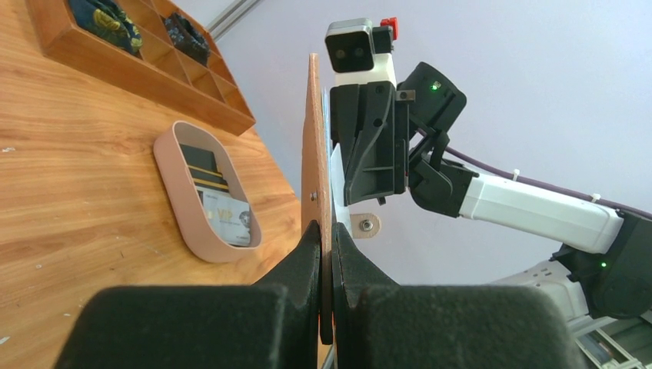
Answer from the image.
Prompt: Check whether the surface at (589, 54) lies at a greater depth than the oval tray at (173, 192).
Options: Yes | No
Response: Yes

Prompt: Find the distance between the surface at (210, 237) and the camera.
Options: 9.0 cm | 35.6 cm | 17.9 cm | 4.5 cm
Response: 35.6 cm

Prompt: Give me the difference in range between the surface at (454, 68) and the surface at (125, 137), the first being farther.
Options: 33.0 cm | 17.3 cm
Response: 33.0 cm

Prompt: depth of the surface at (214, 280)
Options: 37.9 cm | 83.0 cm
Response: 37.9 cm

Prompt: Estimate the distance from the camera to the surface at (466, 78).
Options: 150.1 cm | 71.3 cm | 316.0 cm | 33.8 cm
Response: 71.3 cm

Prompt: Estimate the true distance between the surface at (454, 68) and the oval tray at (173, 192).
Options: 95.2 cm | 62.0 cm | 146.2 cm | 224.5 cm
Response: 62.0 cm

